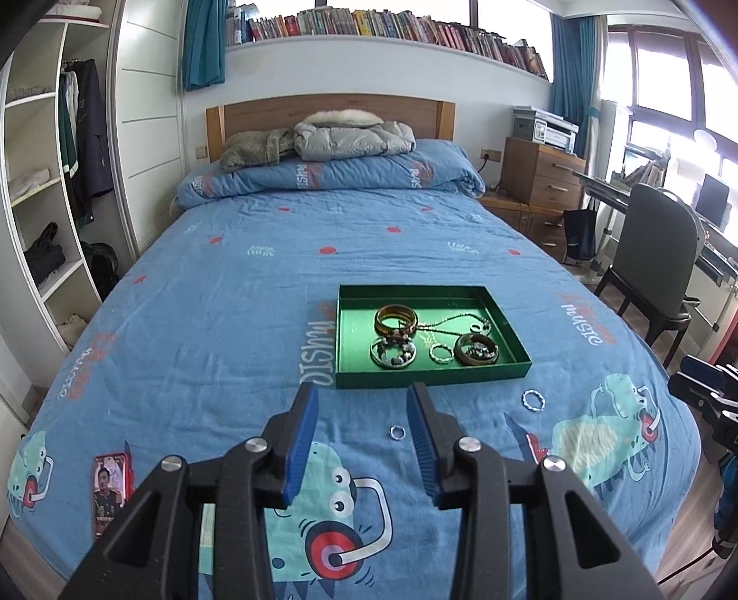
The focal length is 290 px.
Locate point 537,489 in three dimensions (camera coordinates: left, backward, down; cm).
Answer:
(-4.9, -5.9, 5.3)

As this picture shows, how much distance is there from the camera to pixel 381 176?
1307mm

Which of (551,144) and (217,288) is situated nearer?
(217,288)

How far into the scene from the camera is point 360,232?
0.865 m

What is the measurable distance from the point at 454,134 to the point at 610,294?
5.327ft

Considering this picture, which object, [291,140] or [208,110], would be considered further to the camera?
[208,110]

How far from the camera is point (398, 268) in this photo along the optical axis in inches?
27.20

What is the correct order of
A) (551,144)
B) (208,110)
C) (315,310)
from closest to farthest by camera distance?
(315,310)
(208,110)
(551,144)

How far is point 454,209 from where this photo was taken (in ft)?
3.835

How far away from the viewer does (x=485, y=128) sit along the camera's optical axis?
1684 mm

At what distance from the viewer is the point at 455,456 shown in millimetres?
74

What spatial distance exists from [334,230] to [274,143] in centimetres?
69.9

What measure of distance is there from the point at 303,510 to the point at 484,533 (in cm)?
29.1

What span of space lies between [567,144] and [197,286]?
2.275 m

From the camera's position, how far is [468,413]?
35.8 cm

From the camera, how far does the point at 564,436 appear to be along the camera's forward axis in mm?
316

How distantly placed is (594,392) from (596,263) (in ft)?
6.207

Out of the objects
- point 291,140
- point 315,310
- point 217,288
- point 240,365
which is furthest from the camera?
point 291,140

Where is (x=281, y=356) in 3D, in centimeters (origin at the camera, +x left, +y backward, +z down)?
(13.6, -43.2, 8.6)

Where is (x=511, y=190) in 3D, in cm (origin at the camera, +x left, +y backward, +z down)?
(-101.3, -180.0, -78.8)

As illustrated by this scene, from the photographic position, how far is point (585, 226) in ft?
4.760

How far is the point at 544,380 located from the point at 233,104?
198.3 cm

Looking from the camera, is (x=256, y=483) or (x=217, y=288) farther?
(x=217, y=288)
